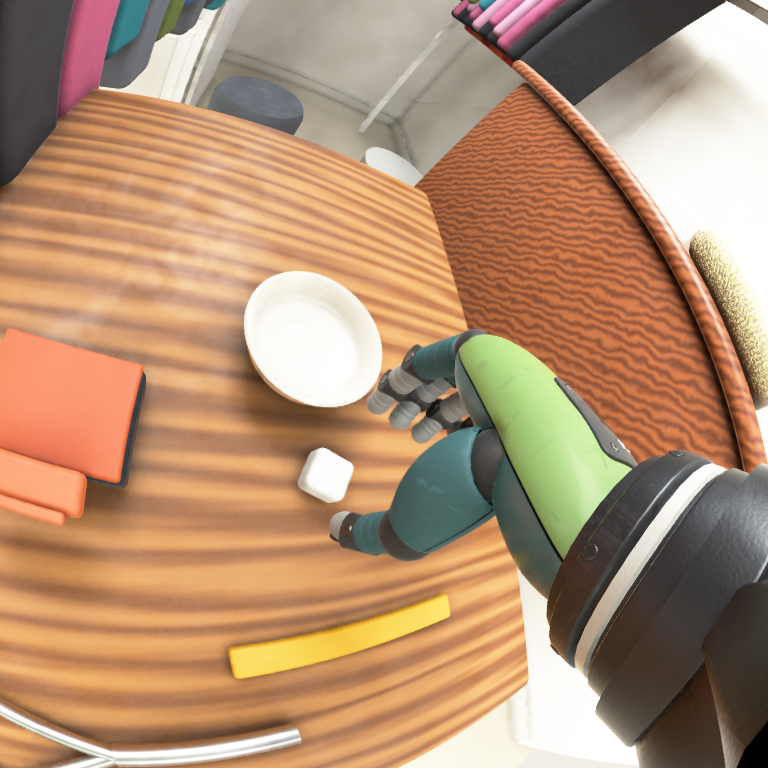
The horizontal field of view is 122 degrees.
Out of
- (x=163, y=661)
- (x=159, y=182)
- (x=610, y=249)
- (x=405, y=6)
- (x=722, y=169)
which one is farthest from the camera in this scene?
(x=405, y=6)

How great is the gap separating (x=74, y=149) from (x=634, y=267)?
716 mm

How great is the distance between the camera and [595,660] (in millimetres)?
45

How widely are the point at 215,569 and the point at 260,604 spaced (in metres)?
0.037

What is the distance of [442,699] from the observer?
22.4 centimetres

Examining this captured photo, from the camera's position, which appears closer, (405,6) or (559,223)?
(559,223)

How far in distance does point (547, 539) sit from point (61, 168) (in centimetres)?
41.5

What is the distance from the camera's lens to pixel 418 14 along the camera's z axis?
1.539 m

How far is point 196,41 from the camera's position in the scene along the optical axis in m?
0.812

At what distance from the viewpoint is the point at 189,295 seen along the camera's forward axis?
0.779 ft

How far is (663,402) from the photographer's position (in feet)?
1.292

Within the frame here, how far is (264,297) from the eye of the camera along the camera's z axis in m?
0.247

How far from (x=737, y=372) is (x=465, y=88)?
2479mm

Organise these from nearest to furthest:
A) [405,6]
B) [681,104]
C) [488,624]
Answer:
[488,624], [681,104], [405,6]

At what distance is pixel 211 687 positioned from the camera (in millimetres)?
146

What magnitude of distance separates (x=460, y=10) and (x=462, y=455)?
6.831 feet

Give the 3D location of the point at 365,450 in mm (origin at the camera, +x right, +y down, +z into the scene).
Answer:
(-15, 52, 280)

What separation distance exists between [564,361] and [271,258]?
0.465 m

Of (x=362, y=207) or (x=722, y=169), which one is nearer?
(x=362, y=207)

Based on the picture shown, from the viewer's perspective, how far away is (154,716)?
0.116 m

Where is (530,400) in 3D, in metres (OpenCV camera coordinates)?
(0.040, 0.005, 0.094)

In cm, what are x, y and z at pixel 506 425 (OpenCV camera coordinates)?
(3.3, 1.1, 9.3)

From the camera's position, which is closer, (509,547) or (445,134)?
(509,547)
